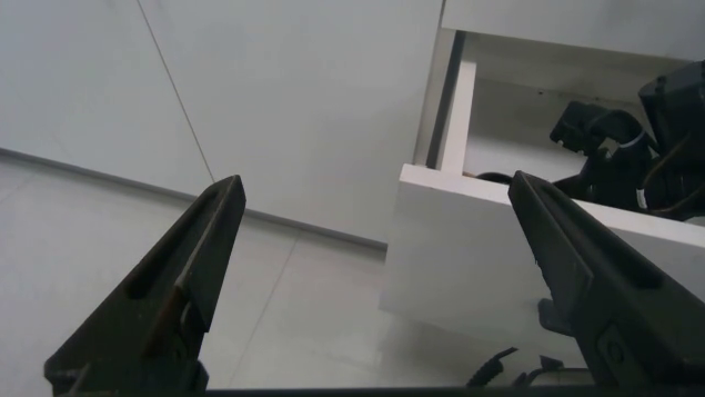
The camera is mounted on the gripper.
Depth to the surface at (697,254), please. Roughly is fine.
About 0.21 meters.
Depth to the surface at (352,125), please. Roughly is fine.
About 0.50 meters.
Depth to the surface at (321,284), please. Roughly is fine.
About 0.71 meters.
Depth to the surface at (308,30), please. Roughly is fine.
About 0.42 meters.
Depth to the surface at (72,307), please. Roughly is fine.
About 0.67 meters.
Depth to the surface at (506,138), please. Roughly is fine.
About 0.52 meters.
